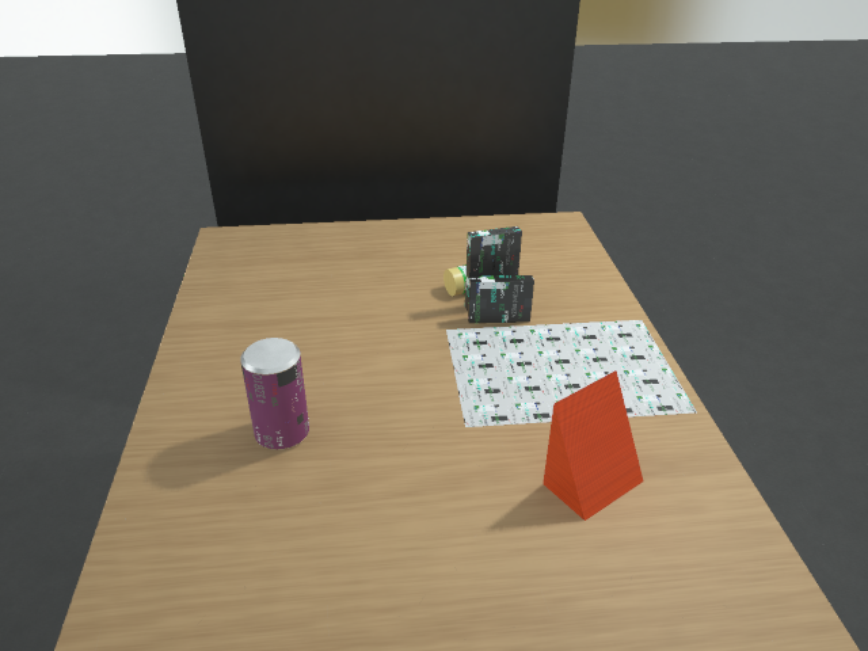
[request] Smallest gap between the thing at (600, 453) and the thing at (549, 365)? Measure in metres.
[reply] 0.052 metres
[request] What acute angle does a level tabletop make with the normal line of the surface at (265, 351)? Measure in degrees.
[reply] 90 degrees
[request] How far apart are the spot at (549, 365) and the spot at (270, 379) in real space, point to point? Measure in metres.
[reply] 0.395 metres
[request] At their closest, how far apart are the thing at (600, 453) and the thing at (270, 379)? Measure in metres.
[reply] 0.285 metres
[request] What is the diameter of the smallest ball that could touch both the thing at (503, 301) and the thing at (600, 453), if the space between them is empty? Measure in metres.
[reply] 0.271 metres
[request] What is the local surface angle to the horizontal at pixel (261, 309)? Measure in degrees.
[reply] 0 degrees
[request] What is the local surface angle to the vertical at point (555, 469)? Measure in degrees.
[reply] 0 degrees
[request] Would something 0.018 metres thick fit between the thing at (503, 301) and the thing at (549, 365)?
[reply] no
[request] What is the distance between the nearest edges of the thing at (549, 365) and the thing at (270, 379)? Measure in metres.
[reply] 0.191 metres
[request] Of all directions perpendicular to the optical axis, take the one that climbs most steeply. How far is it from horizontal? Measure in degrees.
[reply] 55 degrees
